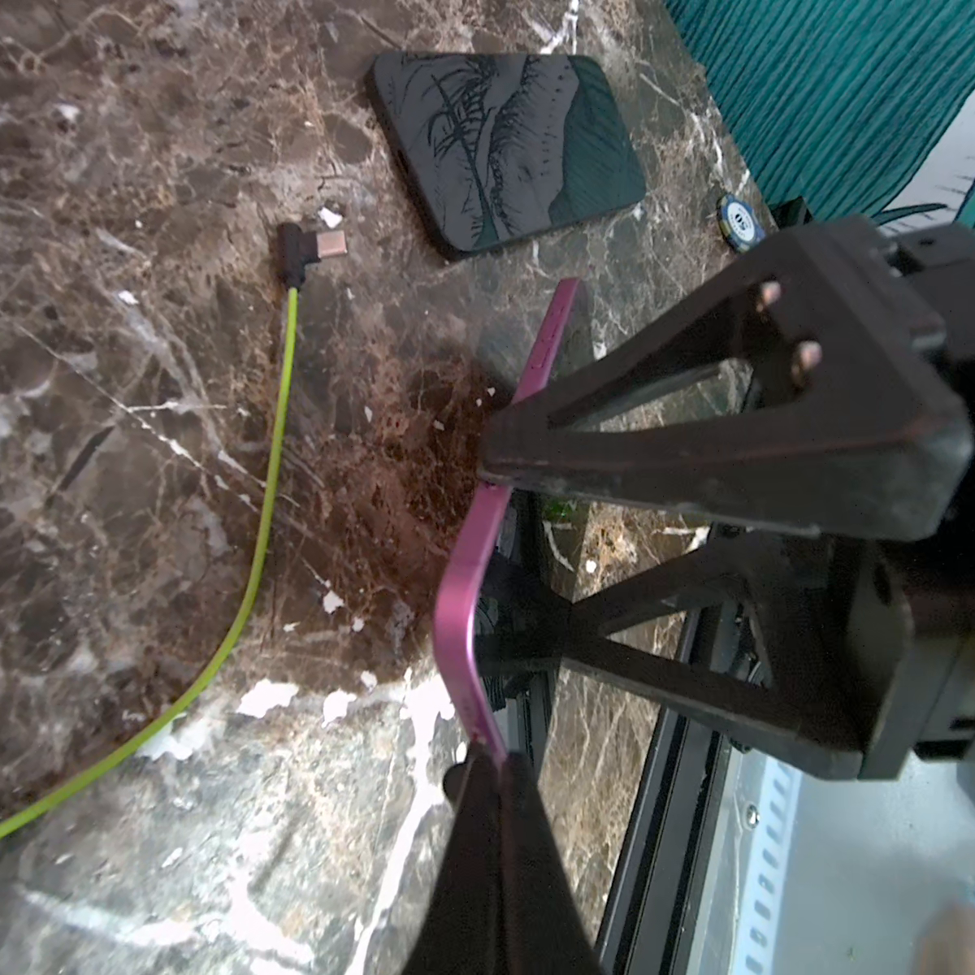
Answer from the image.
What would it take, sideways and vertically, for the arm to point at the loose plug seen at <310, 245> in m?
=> You'd go 0.056 m to the left and 0.070 m up.
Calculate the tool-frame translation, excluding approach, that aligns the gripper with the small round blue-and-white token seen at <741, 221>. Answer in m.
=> In the gripper's frame, pointing the fingers straight at the small round blue-and-white token seen at <741, 221> calls for a shift of 0.165 m to the right and 0.062 m up.
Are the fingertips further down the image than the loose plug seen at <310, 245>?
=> Yes.
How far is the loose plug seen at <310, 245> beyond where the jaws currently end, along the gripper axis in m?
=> 0.112 m forward.
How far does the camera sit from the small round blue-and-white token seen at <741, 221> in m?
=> Roughly 0.372 m from the viewpoint.
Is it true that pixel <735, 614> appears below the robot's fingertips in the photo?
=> No.
